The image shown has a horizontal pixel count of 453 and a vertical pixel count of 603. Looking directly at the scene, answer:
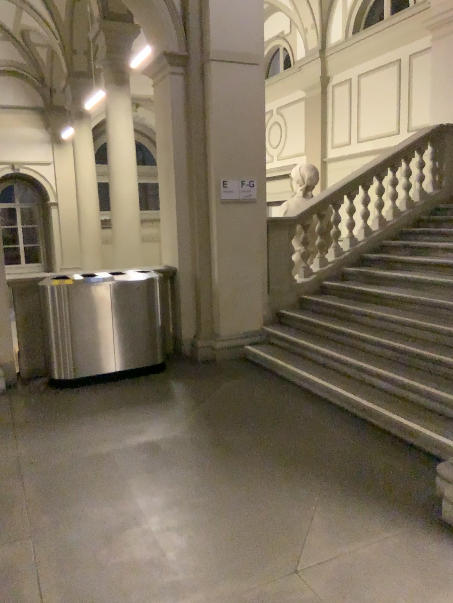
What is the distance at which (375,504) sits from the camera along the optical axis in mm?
2668

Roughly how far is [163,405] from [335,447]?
1513 mm

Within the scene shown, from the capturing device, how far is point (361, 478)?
9.61 feet

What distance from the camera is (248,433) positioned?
359 centimetres

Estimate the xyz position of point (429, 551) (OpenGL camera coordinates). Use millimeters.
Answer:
(928, -1169, -2297)

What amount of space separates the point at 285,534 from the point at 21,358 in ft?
11.5

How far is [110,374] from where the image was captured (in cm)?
491

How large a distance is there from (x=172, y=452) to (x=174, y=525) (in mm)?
811

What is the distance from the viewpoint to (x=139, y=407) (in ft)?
13.6

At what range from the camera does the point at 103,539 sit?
8.00 feet

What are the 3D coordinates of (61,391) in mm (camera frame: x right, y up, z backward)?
(-1492, -875, -4586)

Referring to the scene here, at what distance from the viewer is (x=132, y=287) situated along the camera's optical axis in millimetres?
4875

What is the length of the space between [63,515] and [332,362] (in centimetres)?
275

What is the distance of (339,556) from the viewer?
7.46ft

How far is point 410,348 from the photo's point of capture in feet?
13.8

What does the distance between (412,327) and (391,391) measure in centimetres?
90

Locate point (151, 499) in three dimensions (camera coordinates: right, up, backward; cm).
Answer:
(-41, -113, -278)

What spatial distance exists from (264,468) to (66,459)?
4.20ft
